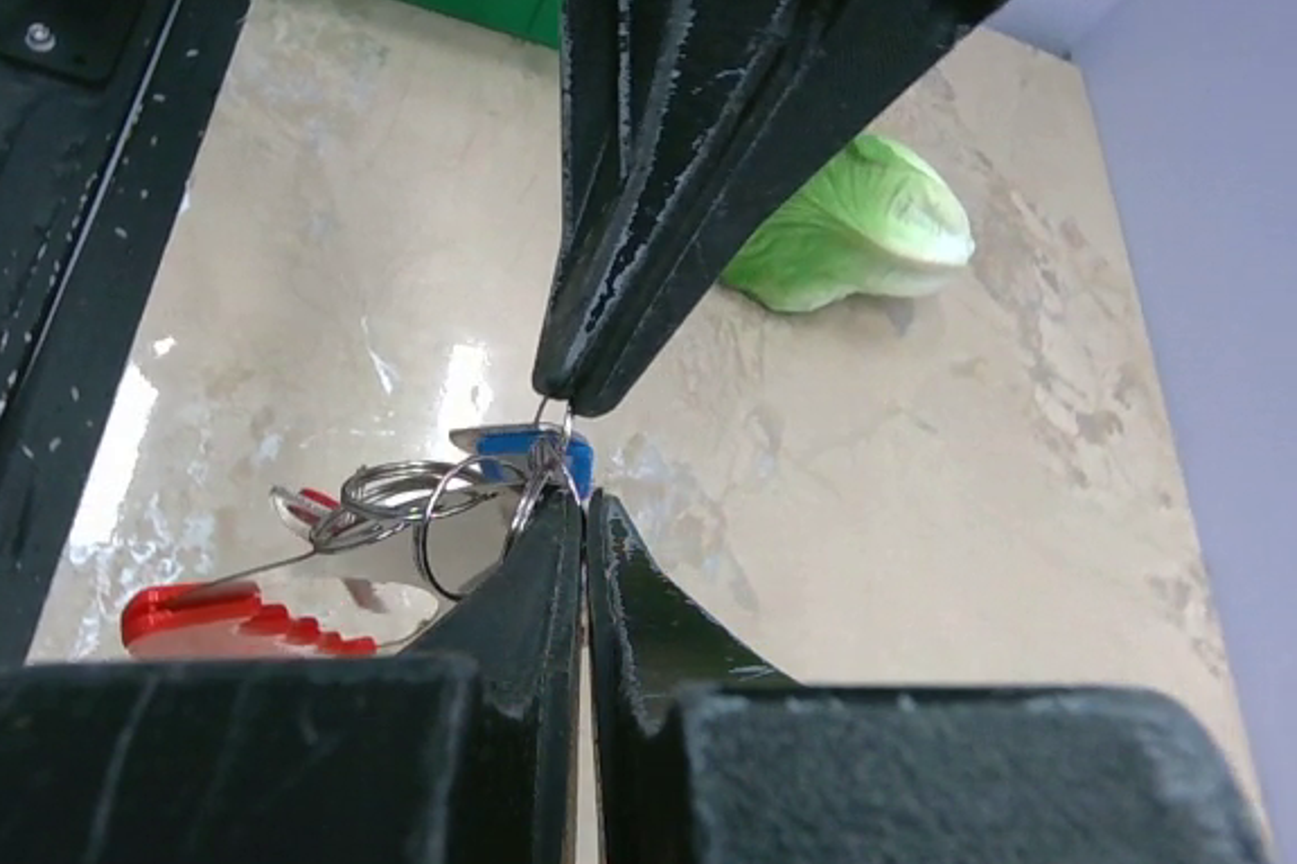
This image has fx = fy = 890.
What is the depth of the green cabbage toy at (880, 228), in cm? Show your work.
Real size ≈ 12.2 cm
Edge pixels: (790, 312), (937, 176)
Size in the image = √((937 − 790)² + (312 − 176)²) = 200 px
Depth = focal length × real size ÷ size in the image = 890 × 12.2 ÷ 200 = 54.3 cm
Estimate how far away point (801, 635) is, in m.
0.490
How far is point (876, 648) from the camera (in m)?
0.504
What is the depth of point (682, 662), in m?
0.079
